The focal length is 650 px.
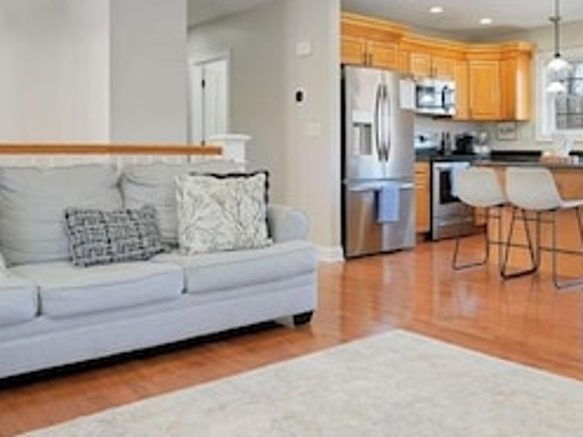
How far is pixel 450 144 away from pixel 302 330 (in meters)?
4.72

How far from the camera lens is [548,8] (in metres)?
6.50

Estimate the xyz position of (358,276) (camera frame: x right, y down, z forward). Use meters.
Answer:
(0.57, 0.44, 5.32)

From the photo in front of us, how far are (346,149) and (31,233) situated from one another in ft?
10.6

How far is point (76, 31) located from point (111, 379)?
387 centimetres

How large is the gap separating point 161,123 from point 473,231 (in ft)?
12.7

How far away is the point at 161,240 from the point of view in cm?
371

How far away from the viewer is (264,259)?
3.64m

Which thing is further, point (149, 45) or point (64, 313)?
point (149, 45)

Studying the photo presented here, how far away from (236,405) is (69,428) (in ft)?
2.01

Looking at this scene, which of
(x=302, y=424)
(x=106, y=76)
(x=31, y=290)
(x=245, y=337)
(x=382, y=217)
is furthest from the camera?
(x=382, y=217)

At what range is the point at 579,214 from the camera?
489cm

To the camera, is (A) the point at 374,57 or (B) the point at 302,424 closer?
(B) the point at 302,424

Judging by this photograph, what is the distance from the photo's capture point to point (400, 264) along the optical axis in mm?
5781

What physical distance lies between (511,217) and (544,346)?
7.20 feet

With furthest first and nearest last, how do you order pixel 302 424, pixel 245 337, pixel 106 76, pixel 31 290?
pixel 106 76 > pixel 245 337 > pixel 31 290 > pixel 302 424

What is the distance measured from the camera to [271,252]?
370cm

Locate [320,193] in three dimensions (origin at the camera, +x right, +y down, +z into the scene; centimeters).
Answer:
(30, -26, 608)

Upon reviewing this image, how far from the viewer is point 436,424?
2463 millimetres

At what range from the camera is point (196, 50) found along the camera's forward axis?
7787 millimetres

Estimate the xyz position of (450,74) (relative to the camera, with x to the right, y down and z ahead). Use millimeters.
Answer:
(1947, -1772, 7582)

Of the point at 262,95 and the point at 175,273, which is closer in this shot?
the point at 175,273

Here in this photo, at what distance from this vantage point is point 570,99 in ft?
24.4
